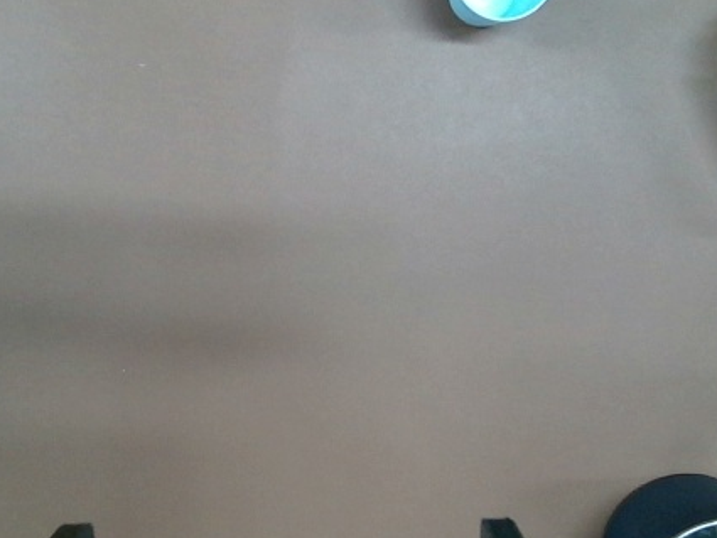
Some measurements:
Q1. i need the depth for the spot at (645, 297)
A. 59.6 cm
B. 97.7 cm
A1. A.

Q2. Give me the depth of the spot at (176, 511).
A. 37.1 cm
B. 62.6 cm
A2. B.

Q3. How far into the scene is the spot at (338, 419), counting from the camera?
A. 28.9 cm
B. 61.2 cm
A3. B.

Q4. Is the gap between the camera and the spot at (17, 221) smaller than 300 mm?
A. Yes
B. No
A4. B.

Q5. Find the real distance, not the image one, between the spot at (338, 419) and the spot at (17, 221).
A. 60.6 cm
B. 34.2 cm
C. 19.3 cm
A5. B.

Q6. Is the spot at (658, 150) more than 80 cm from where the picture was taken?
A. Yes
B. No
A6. B.

